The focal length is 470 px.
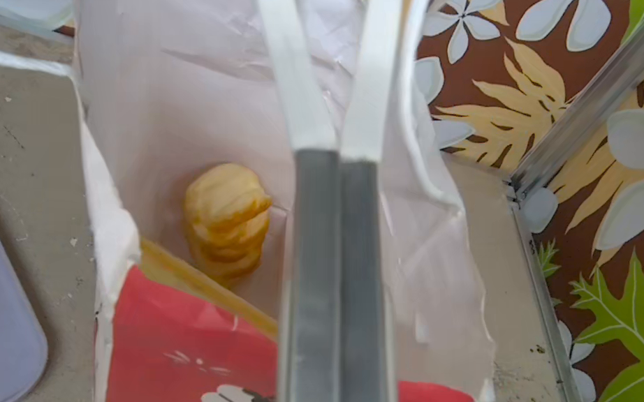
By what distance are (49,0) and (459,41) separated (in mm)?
462

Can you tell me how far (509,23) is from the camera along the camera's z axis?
0.556 meters

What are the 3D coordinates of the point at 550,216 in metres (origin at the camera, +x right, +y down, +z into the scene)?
(0.327, 0.023, 0.666)

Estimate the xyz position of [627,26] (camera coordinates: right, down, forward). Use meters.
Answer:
(0.354, -0.186, 0.555)

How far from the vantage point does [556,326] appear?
23.08 inches

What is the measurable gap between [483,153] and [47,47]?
559 mm

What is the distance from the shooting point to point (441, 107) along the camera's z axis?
2.089 ft

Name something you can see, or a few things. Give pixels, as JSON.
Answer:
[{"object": "pale slice", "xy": [209, 287]}, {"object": "ridged roll", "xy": [228, 222]}]

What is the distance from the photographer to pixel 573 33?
563 millimetres

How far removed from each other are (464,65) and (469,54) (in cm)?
1.6

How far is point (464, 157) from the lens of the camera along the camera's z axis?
694mm

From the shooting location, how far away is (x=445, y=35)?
56.8cm

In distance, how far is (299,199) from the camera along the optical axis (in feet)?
0.254

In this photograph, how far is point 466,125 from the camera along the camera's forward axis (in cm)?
65.8
